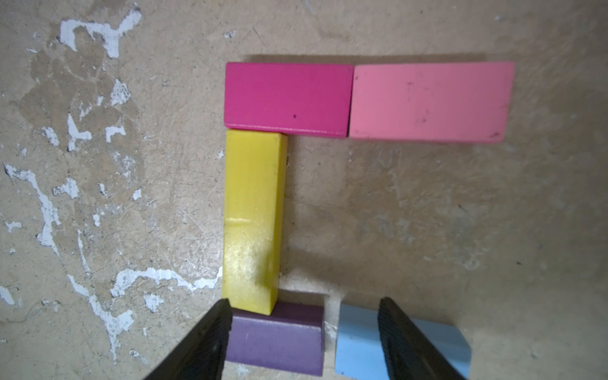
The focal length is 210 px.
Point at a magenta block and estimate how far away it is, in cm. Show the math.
Position in the image: (286, 99)
Endpoints: (225, 96), (351, 101)
Size in the image = √((351 - 225)² + (101 - 96)²) = 126 px
Actual size ≈ 6.0 cm
Distance from the camera = focal length · actual size / size in the image = 210 · 6.0 / 126 = 10.0 cm
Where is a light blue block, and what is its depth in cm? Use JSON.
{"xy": [356, 338], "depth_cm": 10.7}
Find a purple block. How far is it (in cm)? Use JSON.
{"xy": [275, 338], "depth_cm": 11.4}
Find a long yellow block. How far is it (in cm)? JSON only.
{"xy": [253, 217], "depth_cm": 10.9}
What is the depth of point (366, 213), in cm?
11.3
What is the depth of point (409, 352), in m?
0.069
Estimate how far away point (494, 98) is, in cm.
8.3
